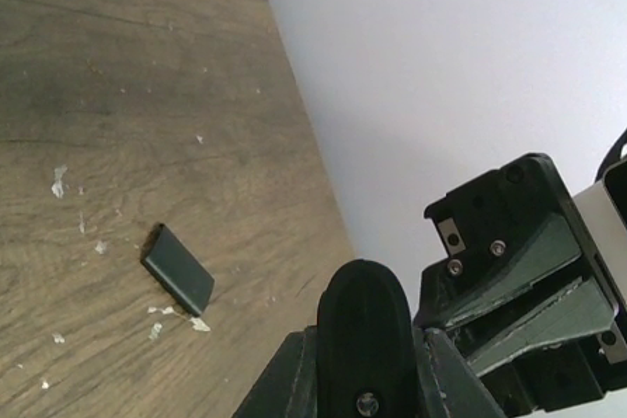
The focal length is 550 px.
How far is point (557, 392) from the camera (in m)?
0.224
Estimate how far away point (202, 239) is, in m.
0.440
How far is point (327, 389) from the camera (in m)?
0.074
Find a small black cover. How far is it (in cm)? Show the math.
Location: (167, 260)
Endpoints: (148, 238), (207, 303)
Size in the image = √((207 − 148)² + (303 − 238)²) = 88 px
Real size ≈ 6.6 cm
Distance = focal length × real size / size in the image = 550 × 6.6 / 88 = 41.2 cm
